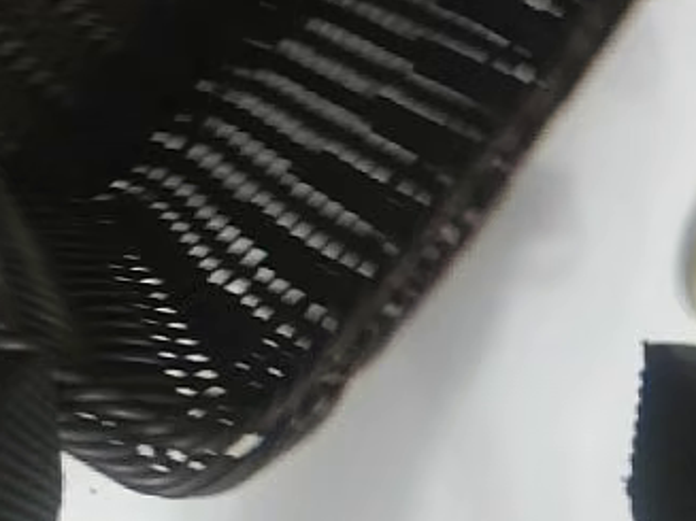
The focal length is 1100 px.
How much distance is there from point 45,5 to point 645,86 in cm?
25.5

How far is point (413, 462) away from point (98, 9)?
0.725ft

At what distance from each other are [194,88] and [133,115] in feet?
0.071

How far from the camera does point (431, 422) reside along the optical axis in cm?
44.0

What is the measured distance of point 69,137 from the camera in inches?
12.52

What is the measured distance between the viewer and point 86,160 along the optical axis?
0.323 meters

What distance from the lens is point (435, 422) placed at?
0.441m

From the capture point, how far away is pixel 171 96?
331 mm

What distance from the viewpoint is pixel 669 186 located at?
1.556ft

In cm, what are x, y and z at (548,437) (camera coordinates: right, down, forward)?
(8.5, 7.5, 47.8)

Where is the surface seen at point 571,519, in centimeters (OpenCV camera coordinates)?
(9.9, 11.4, 49.9)

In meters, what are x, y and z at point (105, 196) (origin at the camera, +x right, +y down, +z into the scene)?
(-0.072, -0.019, 0.326)

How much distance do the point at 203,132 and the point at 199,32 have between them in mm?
31

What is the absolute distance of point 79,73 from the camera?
31.5 cm

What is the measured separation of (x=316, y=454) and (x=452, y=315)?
0.074m

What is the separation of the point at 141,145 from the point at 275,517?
0.155 meters

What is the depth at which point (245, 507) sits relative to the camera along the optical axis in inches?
15.83

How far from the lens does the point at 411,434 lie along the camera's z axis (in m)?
0.437
